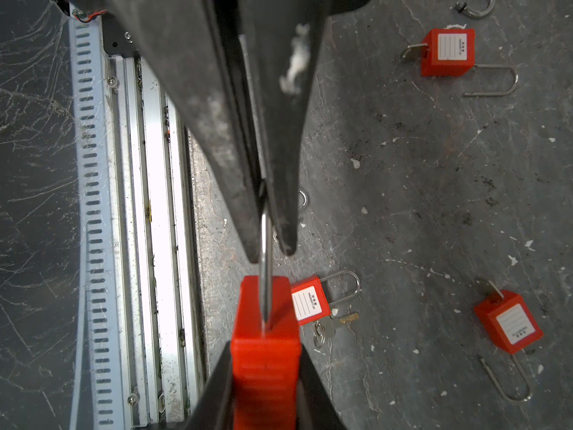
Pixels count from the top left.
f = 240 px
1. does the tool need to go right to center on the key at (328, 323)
yes
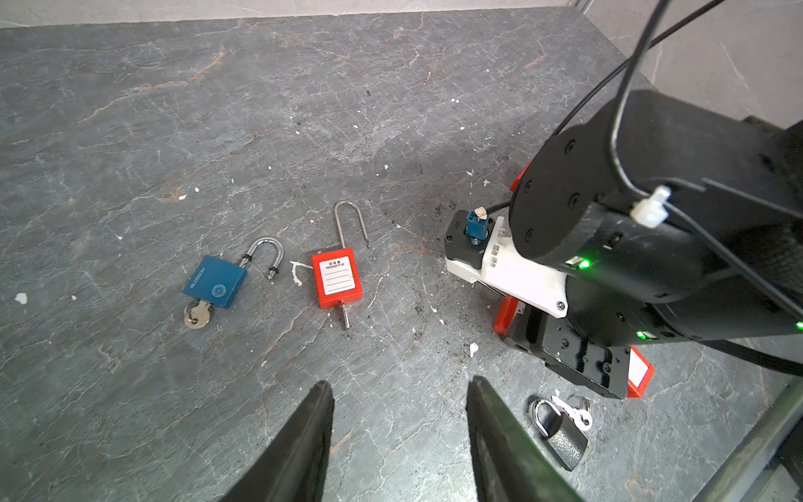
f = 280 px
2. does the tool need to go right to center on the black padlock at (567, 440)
yes
